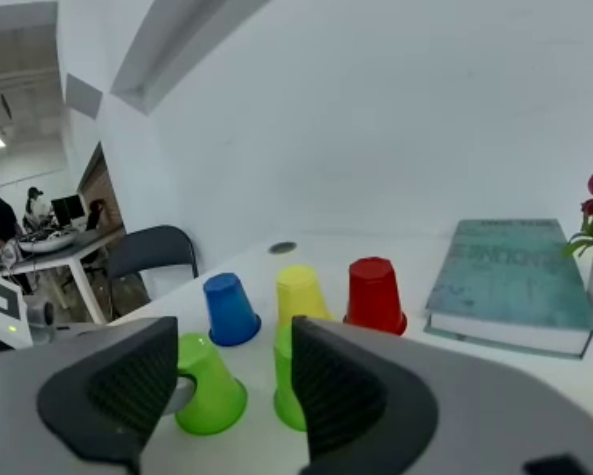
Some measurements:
How far back from the lens is the spot at pixel (297, 130), in millimeters? Tell me briefly.
Answer: Roughly 530 mm from the viewpoint.
From the camera, how far is the chair, in millimeters? Tell me briefly. It may not be in the frame, in which case answer 'N/A'.
Answer: Roughly 938 mm from the viewpoint.
